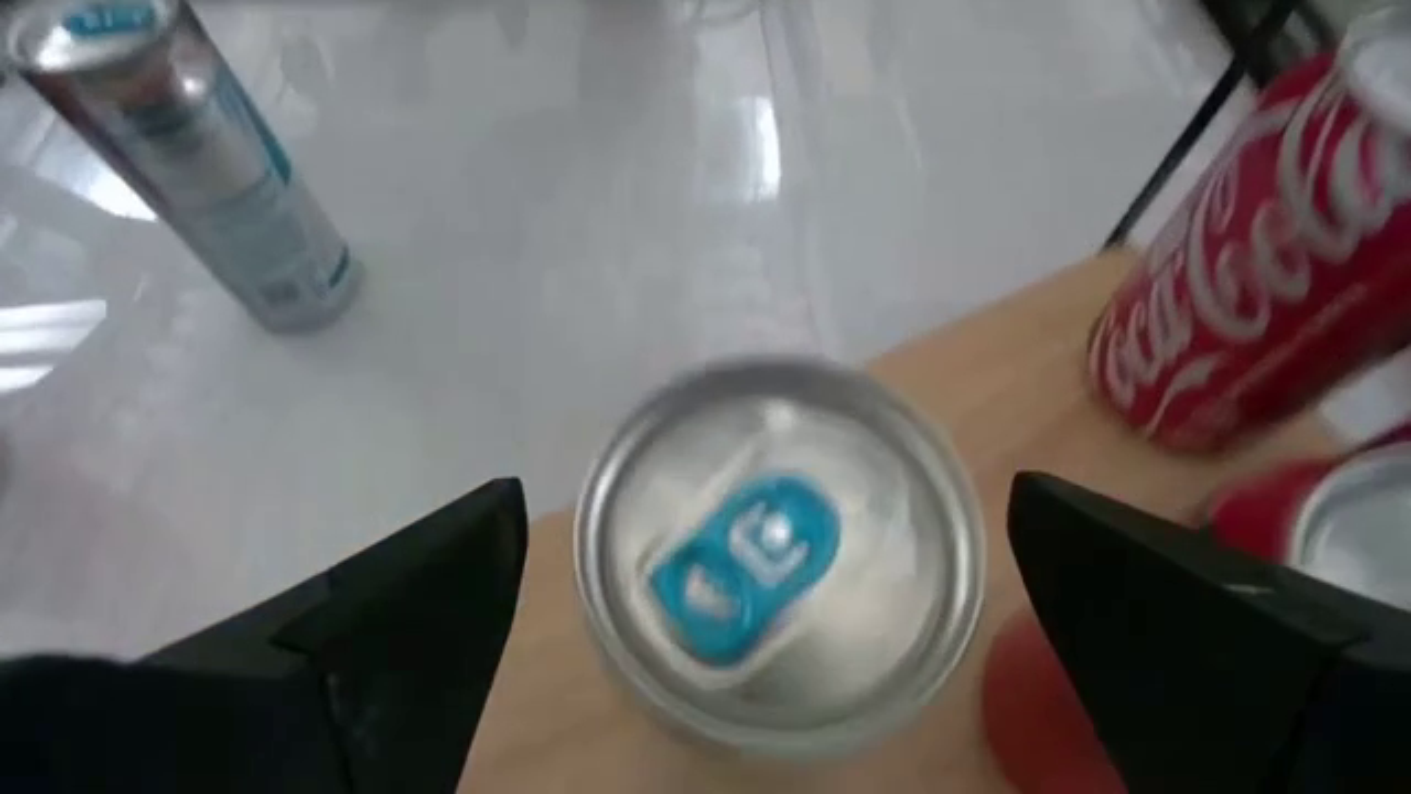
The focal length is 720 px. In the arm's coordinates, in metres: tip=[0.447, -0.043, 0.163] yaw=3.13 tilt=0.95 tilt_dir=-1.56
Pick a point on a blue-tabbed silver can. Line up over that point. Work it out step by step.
Blue-tabbed silver can: at (120, 58)
Spot straight below the gripper: (744, 715)
Offset right in the image ≈ -0.188 m
Offset up in the image ≈ 0.160 m
Image right, in the arm's axes = (cos(yaw), sin(yaw)) = (cos(3.13), sin(3.13)) = (-1.000, 0.012)
Image up, in the arm's axes = (-sin(yaw), cos(yaw)) = (-0.012, -1.000)
Move = offset right · image right + offset up · image up = -0.188 · (-1.000, 0.012) + 0.160 · (-0.012, -1.000) = (0.186, -0.162) m
New position = tip + move = (0.447, -0.043) + (0.186, -0.162) = (0.633, -0.205) m
Length of the move = √(0.186² + (-0.162)²) = 0.247 m
Lined up to begin with (within 0.02 m)? 0.247 ≥ 0.02, so no
